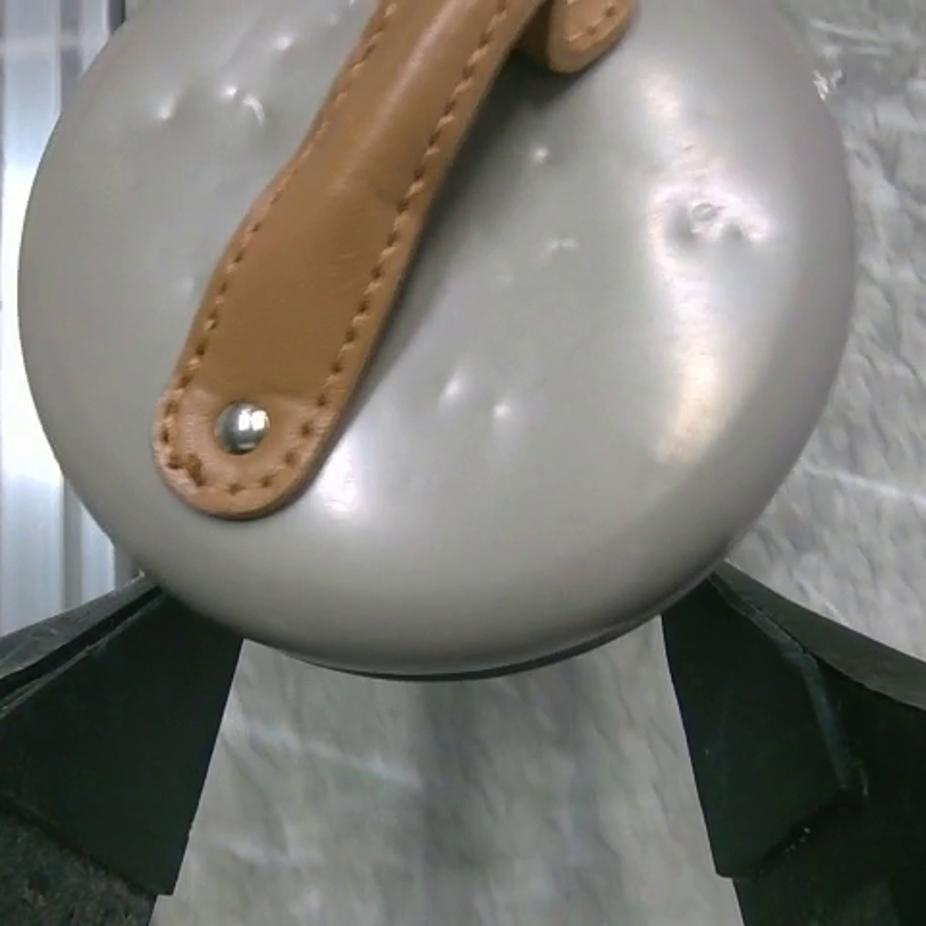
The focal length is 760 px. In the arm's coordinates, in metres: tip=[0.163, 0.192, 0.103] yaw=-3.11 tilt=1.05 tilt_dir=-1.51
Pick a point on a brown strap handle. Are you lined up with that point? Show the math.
Brown strap handle: pixel (294, 309)
Going straight down, the gripper lands at: (450, 553)
Error right in the image: about -0.008 m
Error up in the image: about 0.020 m
Image right, in the arm's axes = (cos(yaw), sin(yaw)) = (cos(-3.11), sin(-3.11)) = (-1.000, -0.032)
Image up, in the arm's axes = (-sin(yaw), cos(yaw)) = (0.032, -1.000)
Move = error right * image right + error up * image up = -0.008 * (-1.000, -0.032) + 0.020 * (0.032, -1.000) = (0.009, -0.020) m
Goal = tip + move = (0.163, 0.192) + (0.009, -0.020) = (0.172, 0.172) m
Length of the move = sqrt(0.009^2 + (-0.020)^2) = 0.022 m
Lined up (within 0.02 m)? 0.022 >= 0.02, so no
